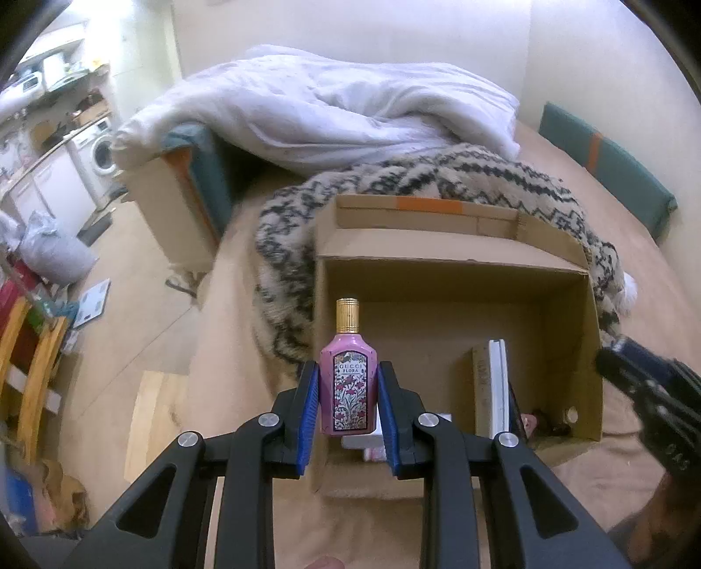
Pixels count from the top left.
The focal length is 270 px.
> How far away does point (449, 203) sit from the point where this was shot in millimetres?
roughly 358 mm
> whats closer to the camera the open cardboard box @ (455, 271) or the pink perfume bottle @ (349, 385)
the pink perfume bottle
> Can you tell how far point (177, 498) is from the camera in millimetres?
roughly 41 mm
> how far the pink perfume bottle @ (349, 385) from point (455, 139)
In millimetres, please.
roughly 708 mm
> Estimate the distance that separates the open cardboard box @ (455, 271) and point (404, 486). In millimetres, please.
roughly 186 mm
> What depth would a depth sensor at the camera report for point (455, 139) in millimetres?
roughly 575 mm
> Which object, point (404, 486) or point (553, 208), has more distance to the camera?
point (553, 208)
